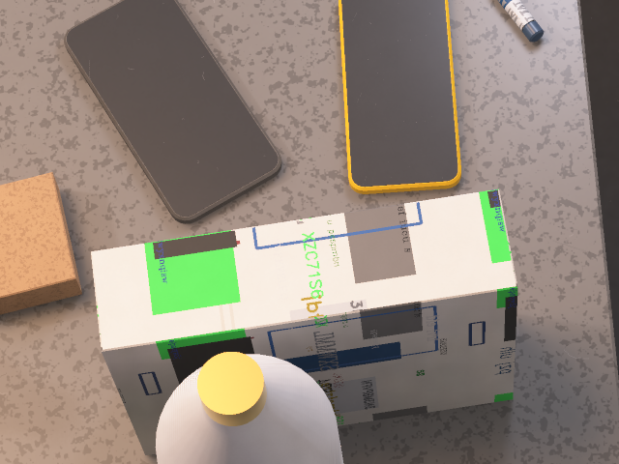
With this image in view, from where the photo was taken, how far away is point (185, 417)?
103.8 centimetres

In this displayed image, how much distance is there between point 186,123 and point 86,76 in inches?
2.89

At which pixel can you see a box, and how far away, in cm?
(322, 308), 115.8 cm

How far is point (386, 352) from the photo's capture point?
1214 mm

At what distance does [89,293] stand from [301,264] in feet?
0.756

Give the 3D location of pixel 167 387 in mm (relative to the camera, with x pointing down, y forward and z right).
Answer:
(85, 1217, -77)

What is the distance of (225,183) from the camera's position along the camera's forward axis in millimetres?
1374

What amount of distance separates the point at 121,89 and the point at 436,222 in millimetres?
309

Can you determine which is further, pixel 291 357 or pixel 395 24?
pixel 395 24

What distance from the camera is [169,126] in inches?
54.82

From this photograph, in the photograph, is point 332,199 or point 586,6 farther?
point 586,6

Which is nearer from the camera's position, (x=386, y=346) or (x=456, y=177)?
(x=386, y=346)

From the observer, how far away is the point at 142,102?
140.0 centimetres

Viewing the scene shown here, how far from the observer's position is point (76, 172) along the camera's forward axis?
4.569ft

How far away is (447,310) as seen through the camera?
1172mm

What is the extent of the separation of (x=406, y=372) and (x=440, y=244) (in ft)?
0.352

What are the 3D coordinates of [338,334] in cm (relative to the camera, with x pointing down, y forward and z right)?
(5.5, 118.1, 1.5)

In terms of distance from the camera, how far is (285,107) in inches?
55.17
